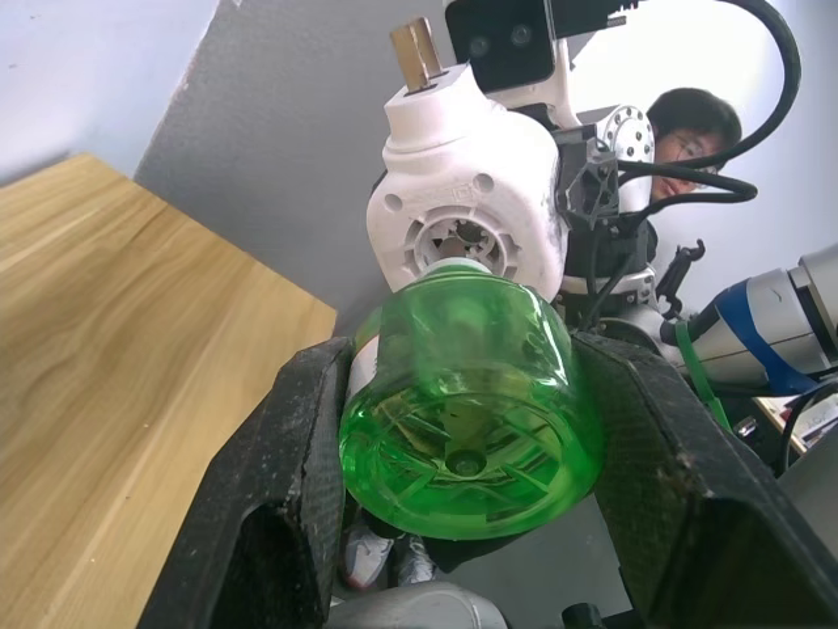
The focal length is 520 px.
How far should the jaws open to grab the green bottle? Approximately 0.040 m.
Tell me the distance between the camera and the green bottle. Somewhere near 0.081 m.
